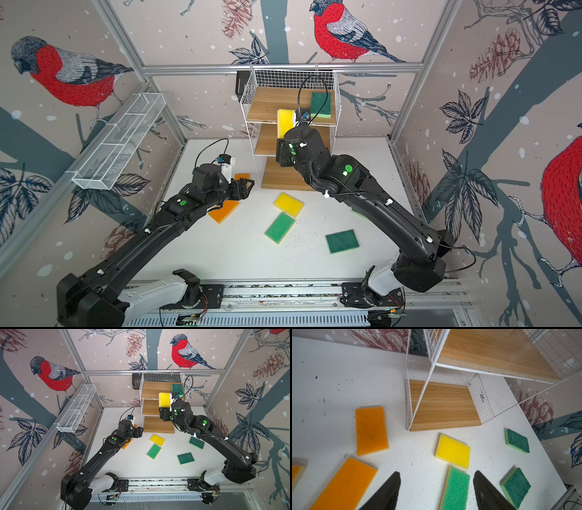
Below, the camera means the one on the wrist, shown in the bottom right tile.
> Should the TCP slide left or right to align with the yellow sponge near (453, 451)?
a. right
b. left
a. right
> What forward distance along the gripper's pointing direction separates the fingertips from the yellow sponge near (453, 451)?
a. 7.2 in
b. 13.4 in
a. 7.2 in
